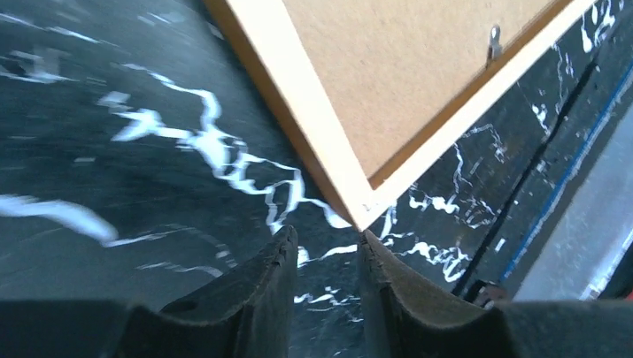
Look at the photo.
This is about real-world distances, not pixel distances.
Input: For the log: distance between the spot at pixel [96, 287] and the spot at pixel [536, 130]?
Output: The estimated distance from the spot at pixel [536, 130] to the spot at pixel [96, 287] is 11.8 inches.
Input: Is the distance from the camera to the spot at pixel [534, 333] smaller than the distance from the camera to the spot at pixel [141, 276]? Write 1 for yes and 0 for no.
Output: 1
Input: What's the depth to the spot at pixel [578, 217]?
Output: From where the picture was taken, the spot at pixel [578, 217] is about 17.3 inches away.
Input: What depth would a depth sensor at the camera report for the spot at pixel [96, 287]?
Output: Along the camera's viewing axis, the spot at pixel [96, 287] is 5.4 inches out.
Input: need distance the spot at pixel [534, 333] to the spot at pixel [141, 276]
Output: Straight-line distance, the spot at pixel [534, 333] to the spot at pixel [141, 276]: 5.6 inches.
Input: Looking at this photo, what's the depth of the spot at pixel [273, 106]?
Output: The spot at pixel [273, 106] sits 5.7 inches from the camera.
